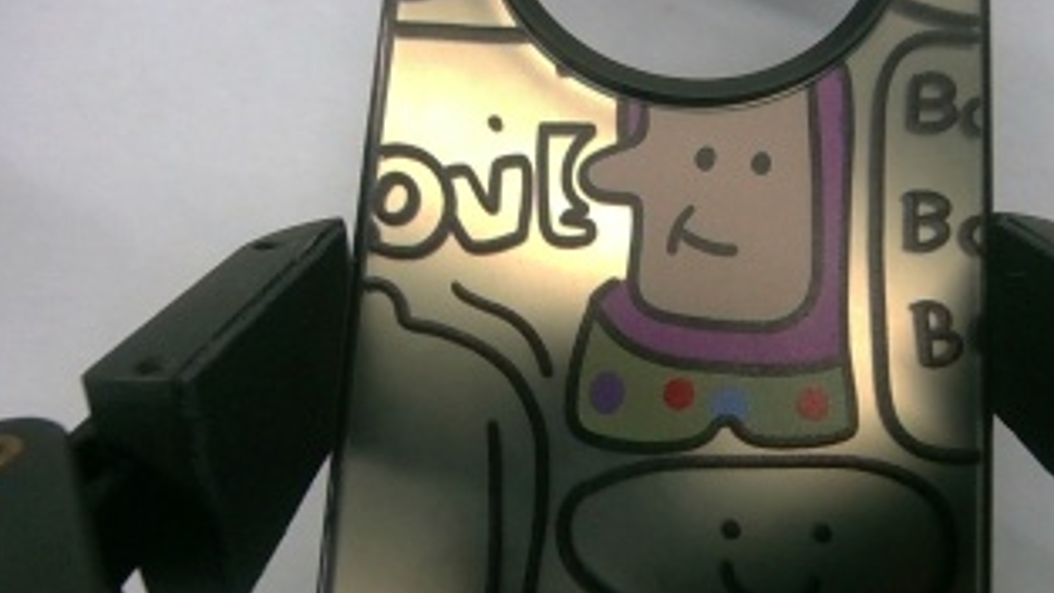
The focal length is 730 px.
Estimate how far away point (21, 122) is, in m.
0.169
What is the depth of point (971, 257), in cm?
8.1
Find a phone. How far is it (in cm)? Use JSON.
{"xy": [658, 476], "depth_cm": 7.8}
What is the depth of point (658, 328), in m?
0.079
